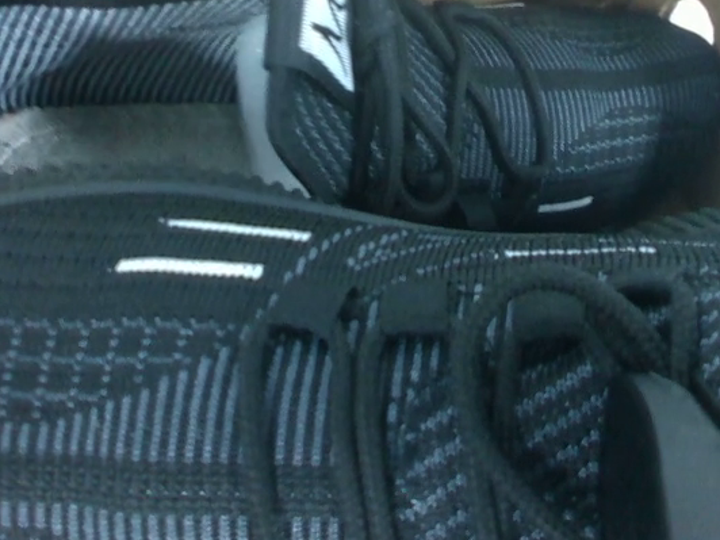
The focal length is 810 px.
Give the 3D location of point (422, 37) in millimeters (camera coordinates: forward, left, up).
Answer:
(218, -17, 62)

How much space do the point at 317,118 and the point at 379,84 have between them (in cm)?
1.9

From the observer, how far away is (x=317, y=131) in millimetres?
182

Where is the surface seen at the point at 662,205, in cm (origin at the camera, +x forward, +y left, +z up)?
(29.1, -10.8, 2.3)

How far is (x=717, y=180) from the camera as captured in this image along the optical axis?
30.0cm

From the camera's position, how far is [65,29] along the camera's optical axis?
0.677 ft

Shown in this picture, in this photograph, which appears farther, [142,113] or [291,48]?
[142,113]

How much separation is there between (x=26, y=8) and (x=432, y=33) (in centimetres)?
10.1

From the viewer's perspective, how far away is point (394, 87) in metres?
0.189

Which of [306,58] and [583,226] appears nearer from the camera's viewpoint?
[306,58]

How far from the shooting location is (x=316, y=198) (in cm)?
18.5

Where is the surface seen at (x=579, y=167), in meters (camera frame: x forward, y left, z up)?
(0.248, -0.067, 0.031)

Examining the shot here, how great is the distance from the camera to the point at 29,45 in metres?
0.207

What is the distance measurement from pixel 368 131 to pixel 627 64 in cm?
11.5

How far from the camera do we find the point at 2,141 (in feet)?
0.746

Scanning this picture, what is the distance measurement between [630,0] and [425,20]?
138mm

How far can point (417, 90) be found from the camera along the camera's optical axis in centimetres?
20.8

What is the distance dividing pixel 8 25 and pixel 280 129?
8.0 cm

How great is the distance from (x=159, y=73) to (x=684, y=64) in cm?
17.2

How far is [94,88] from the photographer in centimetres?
22.9

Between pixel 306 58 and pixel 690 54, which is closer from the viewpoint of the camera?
pixel 306 58
